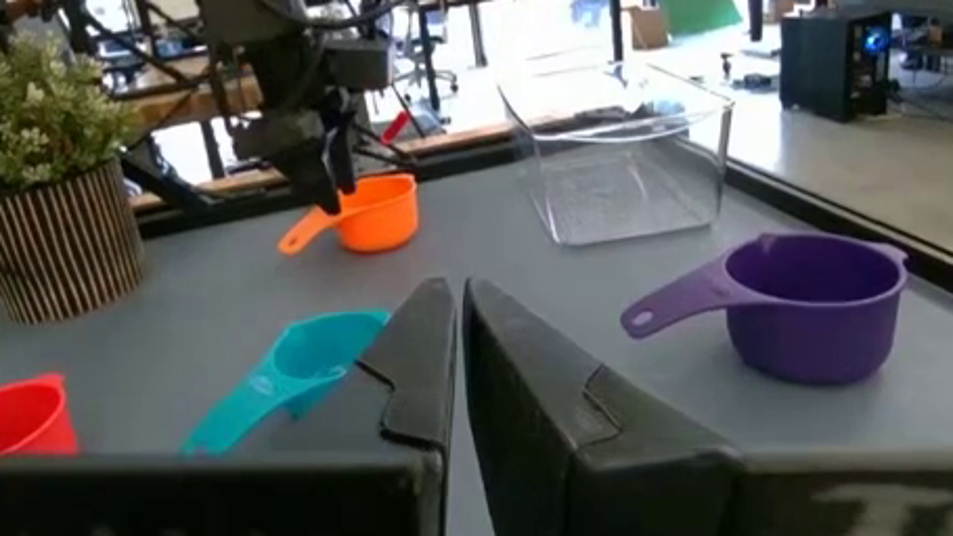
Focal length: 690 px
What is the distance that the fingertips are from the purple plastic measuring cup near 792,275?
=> Distance is 35.3 cm.
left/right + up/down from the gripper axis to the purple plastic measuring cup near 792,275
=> Go 21.0 cm right and 11.8 cm down.
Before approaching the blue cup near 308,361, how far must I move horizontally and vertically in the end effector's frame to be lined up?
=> Move 6.7 cm left and 16.2 cm down.
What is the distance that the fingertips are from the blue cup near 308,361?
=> Distance is 29.6 cm.
